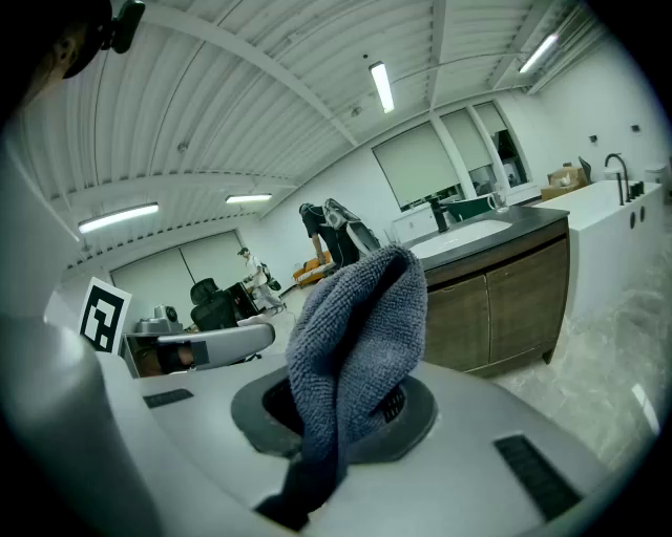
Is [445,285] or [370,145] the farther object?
[370,145]

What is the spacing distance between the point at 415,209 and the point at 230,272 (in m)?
4.902

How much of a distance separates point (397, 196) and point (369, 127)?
5.679 ft

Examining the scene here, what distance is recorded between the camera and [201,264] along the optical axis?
3.297 metres

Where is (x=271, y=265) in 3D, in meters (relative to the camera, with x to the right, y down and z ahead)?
(-2.153, -0.053, 4.965)

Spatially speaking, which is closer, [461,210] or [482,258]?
[482,258]

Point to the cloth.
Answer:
(357, 337)

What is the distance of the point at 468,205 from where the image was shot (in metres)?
2.349

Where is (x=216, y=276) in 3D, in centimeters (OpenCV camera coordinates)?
(-317.1, 23.4, 359.1)

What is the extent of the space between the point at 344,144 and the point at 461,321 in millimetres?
4194

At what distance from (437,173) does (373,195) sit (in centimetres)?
161.8

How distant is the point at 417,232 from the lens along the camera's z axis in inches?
121.58

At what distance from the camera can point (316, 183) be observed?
3996mm

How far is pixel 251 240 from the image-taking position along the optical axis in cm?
458.5

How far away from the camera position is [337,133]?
105.92 inches

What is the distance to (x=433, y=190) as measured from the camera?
3.157 m

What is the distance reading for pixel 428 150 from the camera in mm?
2852

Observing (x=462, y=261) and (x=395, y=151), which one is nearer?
(x=462, y=261)
